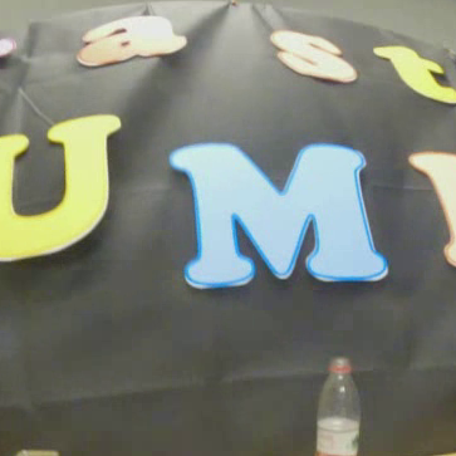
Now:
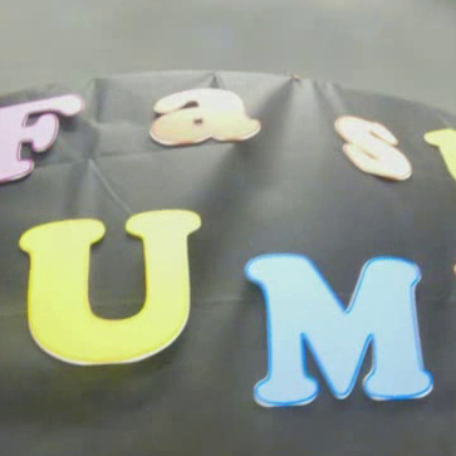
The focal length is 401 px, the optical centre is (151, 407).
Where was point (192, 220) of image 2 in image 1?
[113, 122]
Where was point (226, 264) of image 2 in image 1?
[152, 158]
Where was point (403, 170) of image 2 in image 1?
[347, 74]
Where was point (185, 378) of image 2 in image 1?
[114, 268]
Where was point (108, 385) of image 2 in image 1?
[38, 281]
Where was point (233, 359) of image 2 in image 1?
[162, 246]
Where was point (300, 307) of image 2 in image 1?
[230, 189]
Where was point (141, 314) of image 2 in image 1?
[61, 207]
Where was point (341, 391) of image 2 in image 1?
[281, 270]
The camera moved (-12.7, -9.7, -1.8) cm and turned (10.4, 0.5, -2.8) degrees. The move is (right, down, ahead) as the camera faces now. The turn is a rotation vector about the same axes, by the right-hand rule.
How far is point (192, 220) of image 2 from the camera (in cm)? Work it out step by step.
Same point in image 1: (113, 122)
Lens distortion: too large to triangulate
Depth ≈ 69.9 cm
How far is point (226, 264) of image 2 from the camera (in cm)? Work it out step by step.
Same point in image 1: (152, 158)
Lens distortion: too large to triangulate
Depth ≈ 69.7 cm
